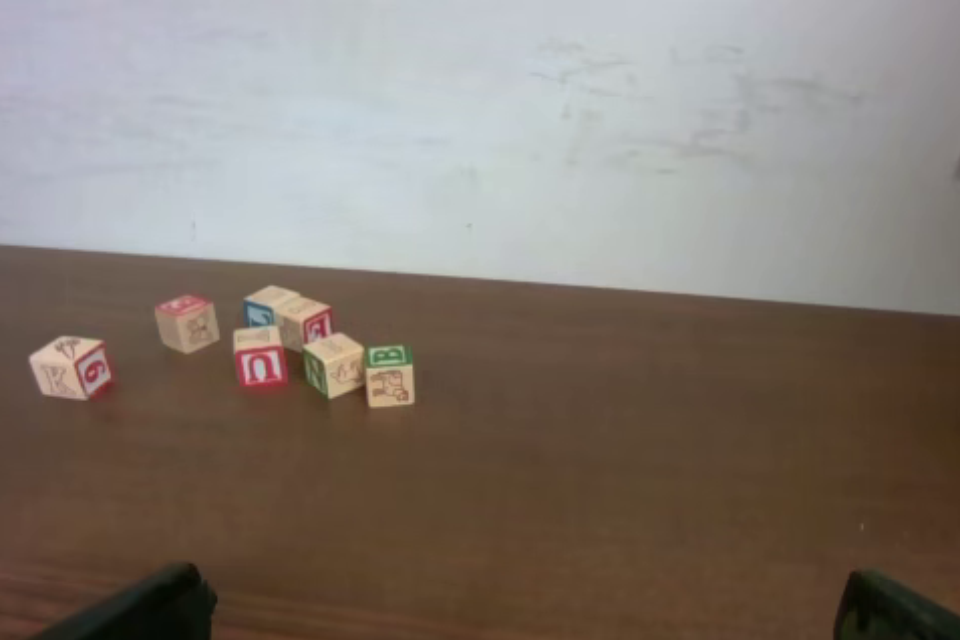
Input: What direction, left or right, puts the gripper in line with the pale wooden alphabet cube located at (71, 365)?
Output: Left
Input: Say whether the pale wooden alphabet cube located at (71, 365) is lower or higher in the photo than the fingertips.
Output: Higher
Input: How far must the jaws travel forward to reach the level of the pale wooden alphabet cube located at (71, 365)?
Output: 0.294 m
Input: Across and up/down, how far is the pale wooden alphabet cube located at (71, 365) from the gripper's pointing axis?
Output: 0.283 m to the left, 0.100 m down
